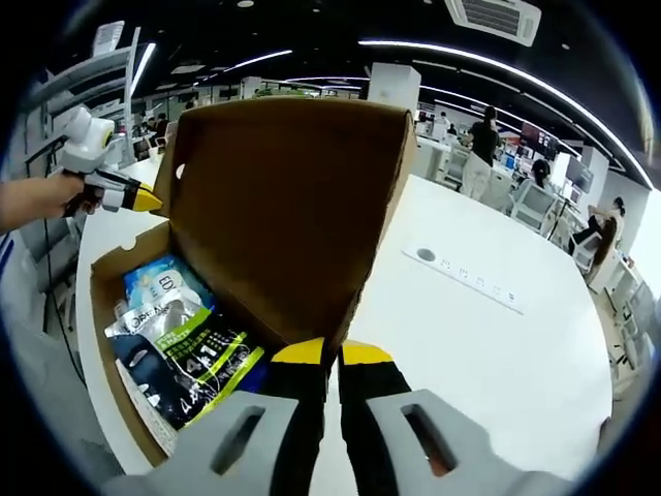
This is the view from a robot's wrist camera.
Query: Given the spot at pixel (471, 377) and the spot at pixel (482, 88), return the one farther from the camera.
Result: My answer is the spot at pixel (482, 88).
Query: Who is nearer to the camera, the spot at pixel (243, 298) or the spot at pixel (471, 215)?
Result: It looks like the spot at pixel (243, 298) is nearer.
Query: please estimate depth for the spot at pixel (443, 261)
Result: The spot at pixel (443, 261) sits about 0.396 m away.
